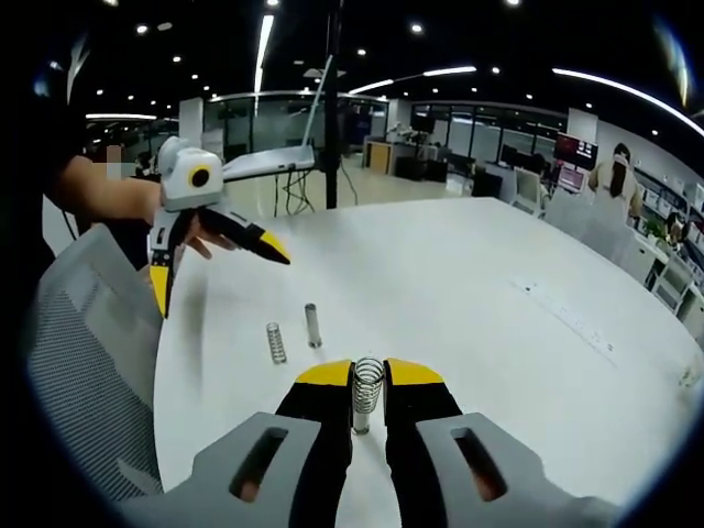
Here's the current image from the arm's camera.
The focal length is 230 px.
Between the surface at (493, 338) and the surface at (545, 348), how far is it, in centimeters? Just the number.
9.0

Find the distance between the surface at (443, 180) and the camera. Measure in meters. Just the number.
5.275

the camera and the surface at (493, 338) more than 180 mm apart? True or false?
true

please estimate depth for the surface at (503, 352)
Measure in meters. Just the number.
0.239

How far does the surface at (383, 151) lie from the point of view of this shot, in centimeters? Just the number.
502.4

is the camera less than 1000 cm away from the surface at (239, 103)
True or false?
true

